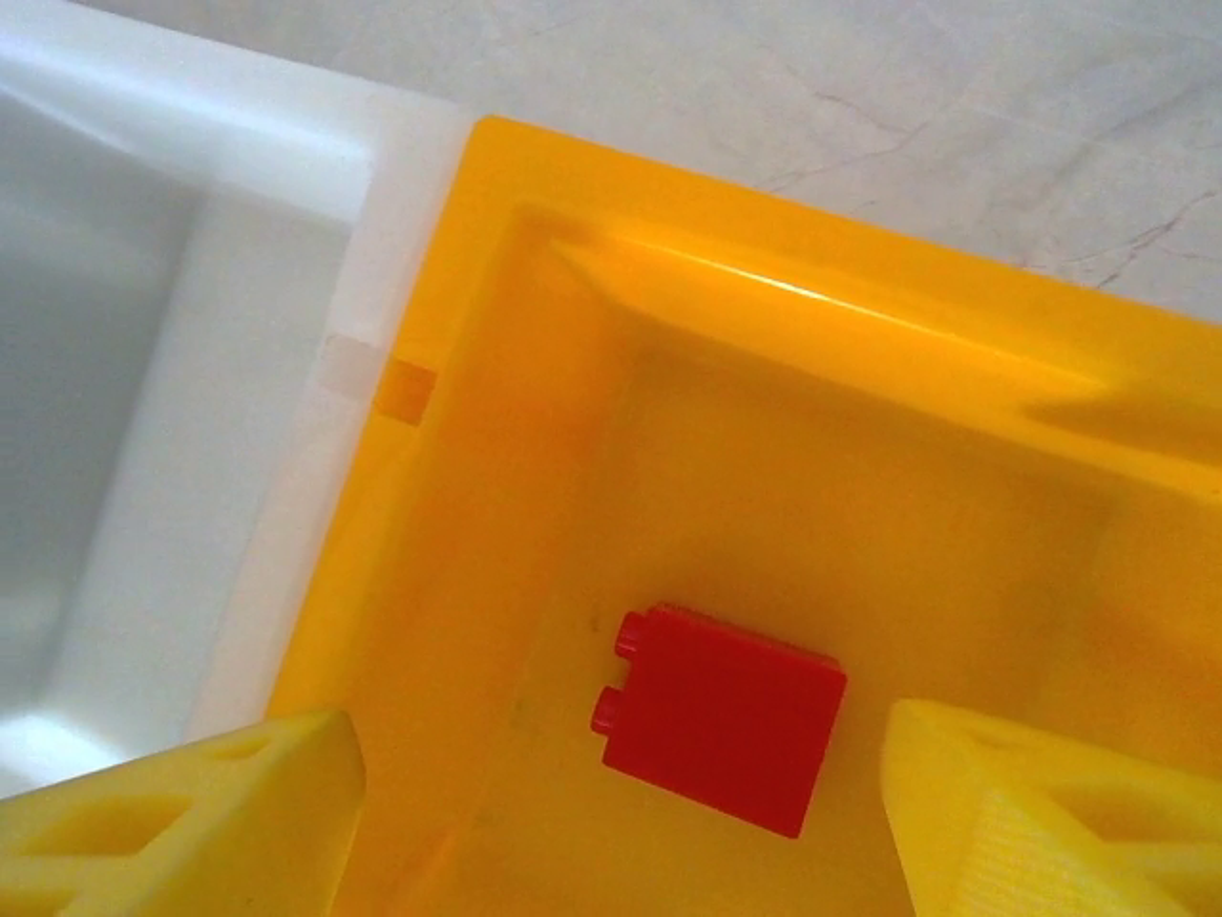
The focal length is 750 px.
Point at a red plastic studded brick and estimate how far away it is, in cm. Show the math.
Position in the image: (722, 711)
Endpoints: (625, 686), (824, 752)
Size in pixels = √((824 − 625)² + (752 − 686)²) = 210 px
True size ≈ 3.9 cm
Distance = focal length × true size / size in pixels = 750 × 3.9 / 210 = 13.9 cm
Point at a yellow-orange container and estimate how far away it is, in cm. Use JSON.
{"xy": [923, 463], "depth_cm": 14.9}
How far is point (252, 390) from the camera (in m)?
0.186
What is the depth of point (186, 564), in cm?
18.9
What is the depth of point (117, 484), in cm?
19.5
